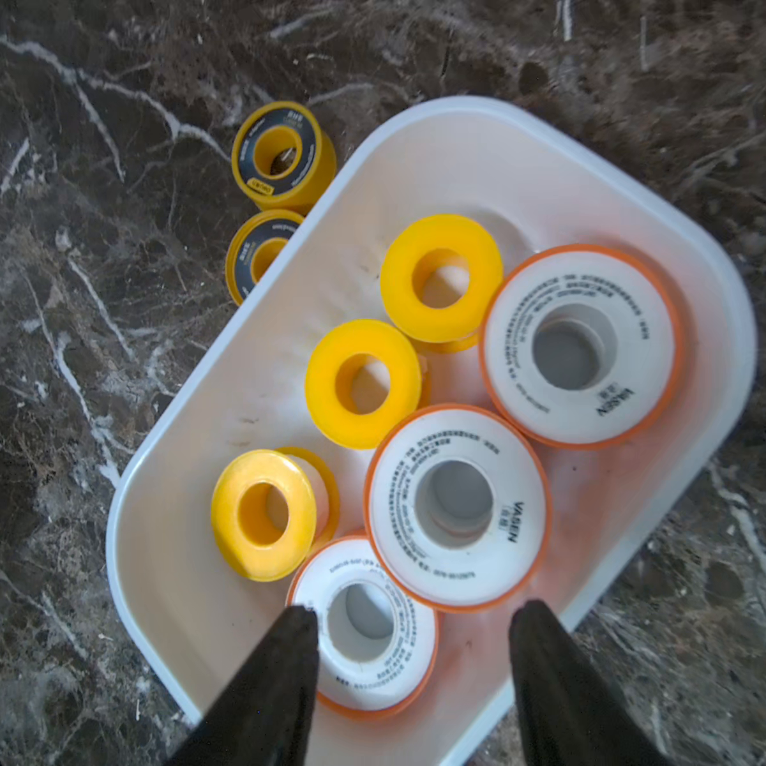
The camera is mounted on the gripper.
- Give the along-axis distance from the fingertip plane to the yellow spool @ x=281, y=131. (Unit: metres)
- Looks like 0.208 meters.
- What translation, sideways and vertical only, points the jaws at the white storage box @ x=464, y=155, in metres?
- Slide 0.020 meters right and 0.086 meters up.
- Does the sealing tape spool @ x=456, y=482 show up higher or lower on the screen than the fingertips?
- In the picture, the sealing tape spool @ x=456, y=482 appears higher than the fingertips.
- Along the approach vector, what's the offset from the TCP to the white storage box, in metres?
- The white storage box is 0.143 meters ahead.
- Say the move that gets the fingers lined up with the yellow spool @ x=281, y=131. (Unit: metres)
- The offset is 0.076 meters left and 0.097 meters up.
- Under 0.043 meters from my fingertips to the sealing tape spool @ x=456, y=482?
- no
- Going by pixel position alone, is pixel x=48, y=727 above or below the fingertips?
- Pixel x=48, y=727 appears below the fingertips in the image.
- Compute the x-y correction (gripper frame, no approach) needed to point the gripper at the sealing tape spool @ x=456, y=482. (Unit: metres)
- The alignment correction needed for the sealing tape spool @ x=456, y=482 in the gripper's own frame is 0.016 meters right and 0.025 meters down.
